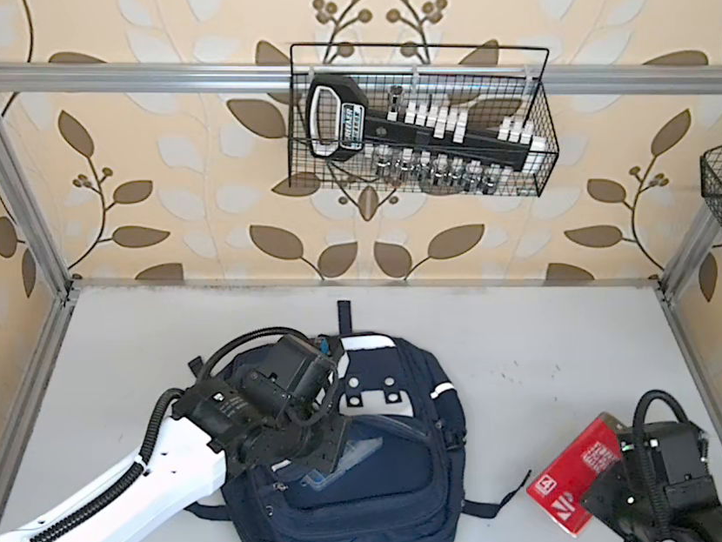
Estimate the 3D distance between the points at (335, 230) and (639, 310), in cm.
59.1
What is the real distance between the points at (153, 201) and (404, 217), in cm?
44.3
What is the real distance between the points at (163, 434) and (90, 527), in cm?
9.7
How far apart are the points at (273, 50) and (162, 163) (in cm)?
27.5
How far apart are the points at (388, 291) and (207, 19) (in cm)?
56.4
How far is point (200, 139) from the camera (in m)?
1.03
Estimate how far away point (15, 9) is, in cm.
88.2
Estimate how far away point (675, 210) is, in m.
1.13
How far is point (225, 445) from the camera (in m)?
0.53
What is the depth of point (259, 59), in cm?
93.6
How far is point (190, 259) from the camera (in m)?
1.23
